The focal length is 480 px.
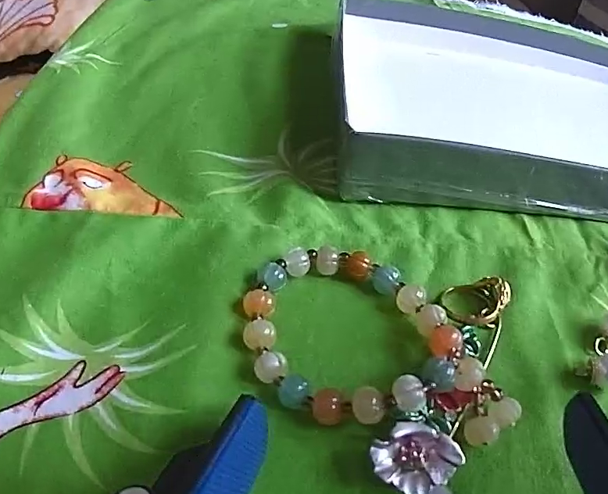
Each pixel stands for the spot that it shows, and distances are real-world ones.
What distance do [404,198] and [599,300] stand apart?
0.288 ft

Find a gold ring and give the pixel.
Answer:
(481, 301)

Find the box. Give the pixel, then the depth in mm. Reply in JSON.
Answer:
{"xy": [497, 180], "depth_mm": 177}

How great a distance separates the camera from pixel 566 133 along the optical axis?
0.241 meters

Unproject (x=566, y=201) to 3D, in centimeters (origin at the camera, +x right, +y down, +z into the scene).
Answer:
(11.0, -2.1, 18.3)

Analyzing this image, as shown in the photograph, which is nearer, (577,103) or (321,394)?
(321,394)

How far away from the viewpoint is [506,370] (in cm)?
14.1

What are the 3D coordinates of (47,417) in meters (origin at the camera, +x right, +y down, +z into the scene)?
(-0.082, 0.049, 0.127)

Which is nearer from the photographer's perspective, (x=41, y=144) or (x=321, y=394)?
(x=321, y=394)

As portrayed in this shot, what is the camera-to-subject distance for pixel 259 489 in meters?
0.117

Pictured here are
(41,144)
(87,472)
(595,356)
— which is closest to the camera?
(87,472)

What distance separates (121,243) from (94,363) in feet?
0.155

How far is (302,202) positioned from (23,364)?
0.119 m

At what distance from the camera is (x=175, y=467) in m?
0.087

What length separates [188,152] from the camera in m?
0.208

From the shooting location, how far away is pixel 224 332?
14.8 centimetres

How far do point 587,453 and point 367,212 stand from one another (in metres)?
0.124

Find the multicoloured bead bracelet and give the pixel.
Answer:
[270, 365]

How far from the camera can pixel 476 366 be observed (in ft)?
0.417

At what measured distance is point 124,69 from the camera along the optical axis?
0.265 m
